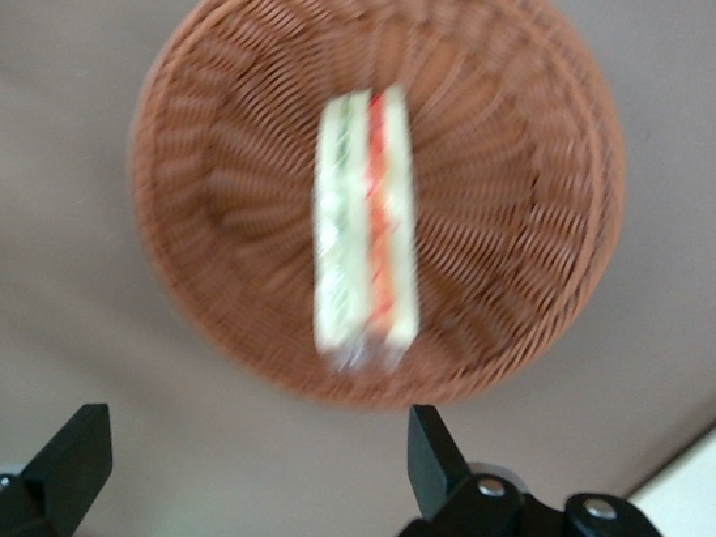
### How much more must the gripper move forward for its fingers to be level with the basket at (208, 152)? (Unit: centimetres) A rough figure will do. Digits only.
21

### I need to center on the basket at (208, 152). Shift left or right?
left

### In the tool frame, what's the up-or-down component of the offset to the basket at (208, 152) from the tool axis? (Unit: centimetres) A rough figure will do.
9 up

